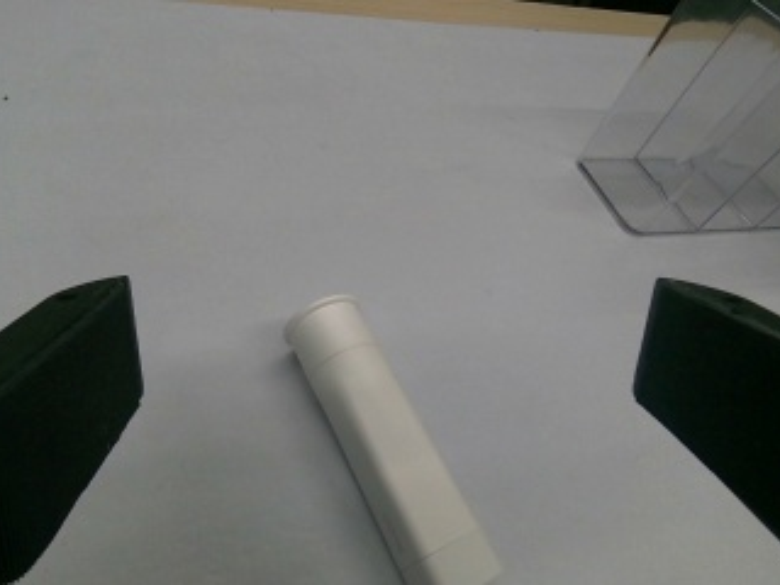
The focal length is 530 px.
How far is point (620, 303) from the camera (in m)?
0.231
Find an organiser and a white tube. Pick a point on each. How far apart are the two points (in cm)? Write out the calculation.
Organiser: at (742, 135), depth ≈ 22.0 cm
White tube: at (391, 454), depth ≈ 14.6 cm
Difference in the image plane ≈ 18.9 cm
Depth difference = 22.0 − 14.6 = 7.4 cm
Total distance = √(difference in the image plane² + depth difference²) = √(18.9² + 7.4²) = 20.3 cm
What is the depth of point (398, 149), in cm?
26.5
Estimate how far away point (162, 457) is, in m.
0.151
